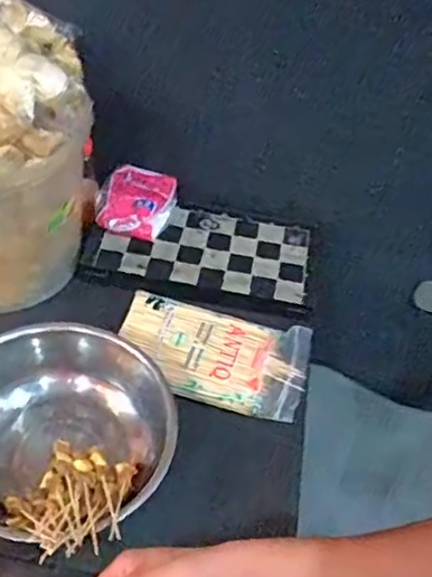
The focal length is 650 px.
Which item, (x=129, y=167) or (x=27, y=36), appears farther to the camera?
(x=129, y=167)

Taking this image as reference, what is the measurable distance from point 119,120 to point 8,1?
0.217m

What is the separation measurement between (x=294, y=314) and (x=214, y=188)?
9.72 inches

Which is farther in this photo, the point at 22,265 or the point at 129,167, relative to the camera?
the point at 129,167

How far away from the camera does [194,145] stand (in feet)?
3.216

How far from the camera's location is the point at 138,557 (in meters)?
0.478

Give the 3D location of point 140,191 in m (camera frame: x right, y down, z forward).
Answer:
(-0.119, -0.151, 1.028)

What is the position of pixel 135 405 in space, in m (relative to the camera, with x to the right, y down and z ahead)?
(-0.103, 0.151, 0.825)

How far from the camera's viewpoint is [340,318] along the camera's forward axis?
1.215m

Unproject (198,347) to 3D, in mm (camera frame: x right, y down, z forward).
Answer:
(-24, 82, 899)

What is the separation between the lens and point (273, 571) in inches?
18.02

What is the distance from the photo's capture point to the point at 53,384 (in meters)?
0.844

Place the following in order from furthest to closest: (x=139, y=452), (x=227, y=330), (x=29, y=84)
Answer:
(x=227, y=330)
(x=139, y=452)
(x=29, y=84)

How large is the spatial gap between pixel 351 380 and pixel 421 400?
139mm

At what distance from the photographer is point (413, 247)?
3.492 feet

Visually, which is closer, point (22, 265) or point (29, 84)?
point (29, 84)

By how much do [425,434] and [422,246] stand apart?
0.415 meters

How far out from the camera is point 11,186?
74.9cm

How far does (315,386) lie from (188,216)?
1.467ft

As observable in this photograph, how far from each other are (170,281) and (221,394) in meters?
0.205

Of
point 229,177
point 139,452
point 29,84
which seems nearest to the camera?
point 29,84

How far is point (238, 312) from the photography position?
3.217 ft

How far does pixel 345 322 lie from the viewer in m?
1.221
